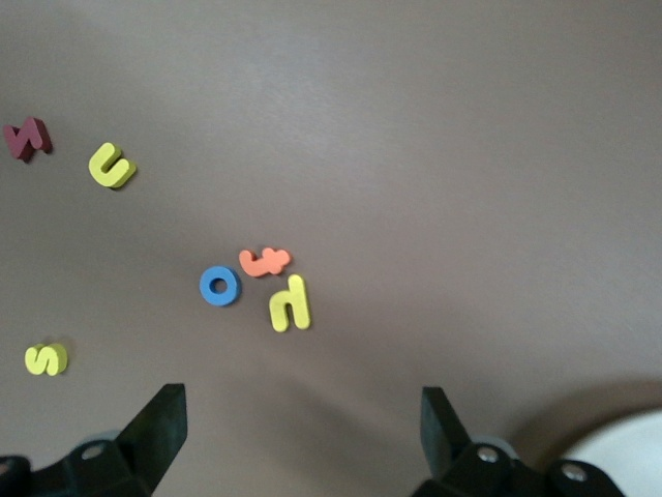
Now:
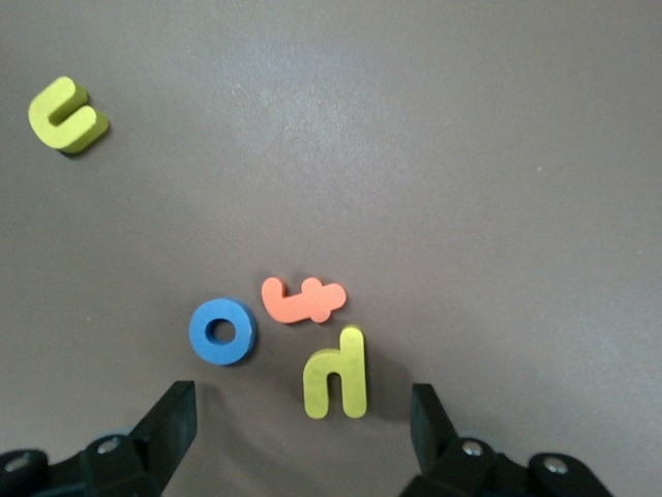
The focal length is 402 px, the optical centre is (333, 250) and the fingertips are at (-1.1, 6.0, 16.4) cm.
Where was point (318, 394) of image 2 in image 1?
[279, 317]
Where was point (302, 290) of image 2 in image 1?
[263, 255]
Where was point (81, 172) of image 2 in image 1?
[123, 198]
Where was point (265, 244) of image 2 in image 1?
[239, 231]
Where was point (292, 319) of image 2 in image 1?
[259, 274]
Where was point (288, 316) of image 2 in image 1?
[256, 272]
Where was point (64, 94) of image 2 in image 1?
[108, 153]
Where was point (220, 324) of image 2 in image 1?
[218, 281]
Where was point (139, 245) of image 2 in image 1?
[163, 240]
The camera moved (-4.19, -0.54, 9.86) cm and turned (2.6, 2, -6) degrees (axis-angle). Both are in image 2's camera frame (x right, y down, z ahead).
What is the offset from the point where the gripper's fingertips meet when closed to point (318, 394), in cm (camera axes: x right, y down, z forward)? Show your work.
In image 1: (279, 317)
Lens distortion: small
Without the rotation = (279, 317) rotated by (-2.6, -2, 6) degrees = (256, 329)
Parallax in y = 329 - 394 = -65 px
Pixels from centre = 329 - 250 = 79 px
Depth = (focal length * move down - pixels from centre * move ahead) / parallax = (402 * (-0.54) - 79 * 9.86) / (-65) = (-217.08 - 778.94) / (-65) = -996.02 / (-65) = 15.3 cm
Right of the camera = (x - centre x) * depth / focal length = (318 - 333) * 15.3 / 402 = -0.6 cm
Down from the camera = (y - centre y) * depth / focal length = (394 - 250) * 15.3 / 402 = 5.5 cm
Offset = (right, down, depth) - fingertips = (-0.6, 5.5, 15.3) - (-1.1, 6.0, 16.4) = (0.5, -0.5, -1.1) cm
Between the fingers? yes
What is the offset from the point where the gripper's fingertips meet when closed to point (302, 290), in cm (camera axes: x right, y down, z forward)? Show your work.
In image 1: (263, 255)
Lens distortion: small
Without the rotation = (263, 255) rotated by (-2.6, -2, 6) degrees = (247, 265)
Parallax in x = 247 - 302 = -55 px
Pixels from centre = 247 - 333 = -86 px
Depth = (focal length * move right - pixels from centre * move ahead) / parallax = (402 * (-4.19) - (-86) * 9.86) / (-55) = (-1684.38 - (-847.96)) / (-55) = -836.42 / (-55) = 15.2 cm
Right of the camera = (x - centre x) * depth / focal length = (302 - 333) * 15.2 / 402 = -1.2 cm
Down from the camera = (y - centre y) * depth / focal length = (290 - 250) * 15.2 / 402 = 1.5 cm
Offset = (right, down, depth) - fingertips = (-1.2, 1.5, 15.2) - (-1.1, 6.0, 16.4) = (-0.1, -4.5, -1.2) cm
Between the fingers? no
